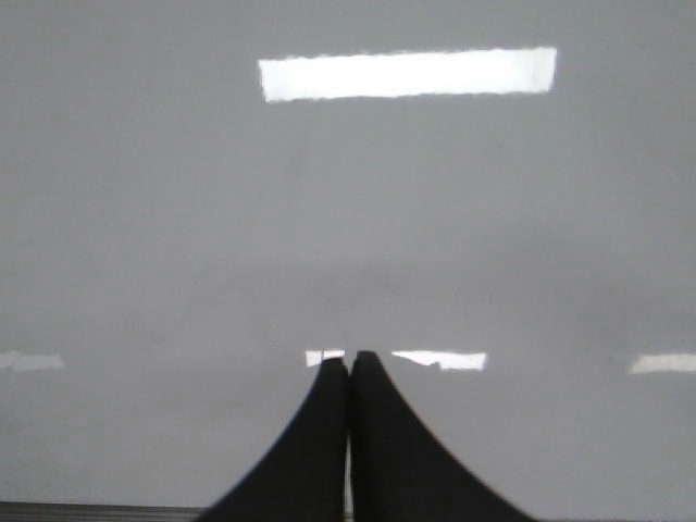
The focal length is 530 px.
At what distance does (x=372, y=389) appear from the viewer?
9.7cm

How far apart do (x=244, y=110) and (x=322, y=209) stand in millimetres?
82

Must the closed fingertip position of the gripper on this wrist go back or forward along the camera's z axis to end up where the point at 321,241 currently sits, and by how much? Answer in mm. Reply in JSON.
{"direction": "forward", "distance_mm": 219}

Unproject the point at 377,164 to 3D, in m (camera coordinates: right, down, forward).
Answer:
(0.016, -0.054, 0.339)

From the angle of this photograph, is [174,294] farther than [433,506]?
Yes

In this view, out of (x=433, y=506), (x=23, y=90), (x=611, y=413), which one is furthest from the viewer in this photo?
(x=23, y=90)

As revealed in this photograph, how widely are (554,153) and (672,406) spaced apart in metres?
0.167

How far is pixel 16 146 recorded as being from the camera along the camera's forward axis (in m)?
0.347

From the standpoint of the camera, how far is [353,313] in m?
0.332

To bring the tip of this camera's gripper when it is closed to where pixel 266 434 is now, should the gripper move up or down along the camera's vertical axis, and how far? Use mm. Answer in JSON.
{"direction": "down", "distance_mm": 81}

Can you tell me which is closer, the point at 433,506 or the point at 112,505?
the point at 433,506

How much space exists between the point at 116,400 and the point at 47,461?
2.18 inches

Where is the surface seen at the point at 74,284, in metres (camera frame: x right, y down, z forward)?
(-0.176, 0.022, 0.339)

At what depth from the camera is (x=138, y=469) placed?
1.075 feet

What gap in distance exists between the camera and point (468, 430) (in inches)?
12.75

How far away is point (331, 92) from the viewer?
342mm

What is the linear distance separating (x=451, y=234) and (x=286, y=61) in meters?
0.153

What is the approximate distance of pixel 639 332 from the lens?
0.326 meters

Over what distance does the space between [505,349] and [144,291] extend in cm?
22.8

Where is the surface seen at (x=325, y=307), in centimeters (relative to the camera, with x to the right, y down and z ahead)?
(-1.7, 3.6, 33.3)

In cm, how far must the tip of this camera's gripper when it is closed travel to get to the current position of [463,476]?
4.8

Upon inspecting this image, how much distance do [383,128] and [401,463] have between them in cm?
28.7

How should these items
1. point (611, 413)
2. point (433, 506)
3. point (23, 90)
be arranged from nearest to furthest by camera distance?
point (433, 506) → point (611, 413) → point (23, 90)

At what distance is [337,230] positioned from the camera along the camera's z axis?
33.7 cm

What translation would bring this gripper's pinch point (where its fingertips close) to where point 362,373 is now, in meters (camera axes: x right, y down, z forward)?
(0.001, -0.008, -0.013)

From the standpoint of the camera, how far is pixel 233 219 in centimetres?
33.9
